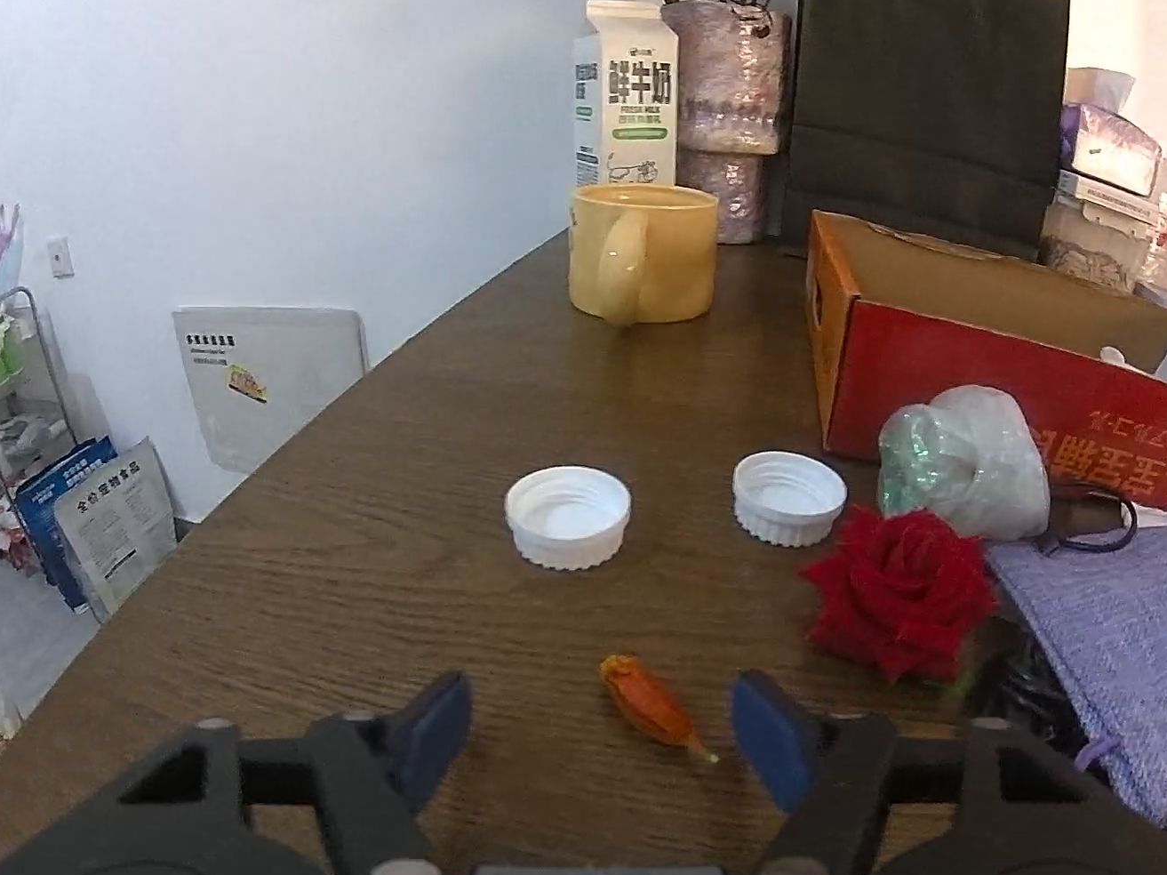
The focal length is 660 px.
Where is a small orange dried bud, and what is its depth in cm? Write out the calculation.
Location: (651, 709)
Edges: (603, 659), (708, 763)
Span in pixels = sqrt((708 - 603)^2 + (763 - 659)^2) = 148 px
Physical span: about 4.0 cm
Distance from the camera = focal length * physical span / span in pixels = 660 * 4.0 / 148 = 17.8 cm
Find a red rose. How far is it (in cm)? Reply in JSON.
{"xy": [900, 589], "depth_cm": 17.3}
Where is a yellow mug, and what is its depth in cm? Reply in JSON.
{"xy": [643, 251], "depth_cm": 34.6}
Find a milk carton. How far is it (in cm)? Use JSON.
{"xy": [627, 92], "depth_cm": 47.9}
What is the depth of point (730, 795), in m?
0.156
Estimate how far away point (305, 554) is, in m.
0.225
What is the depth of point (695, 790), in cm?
15.7
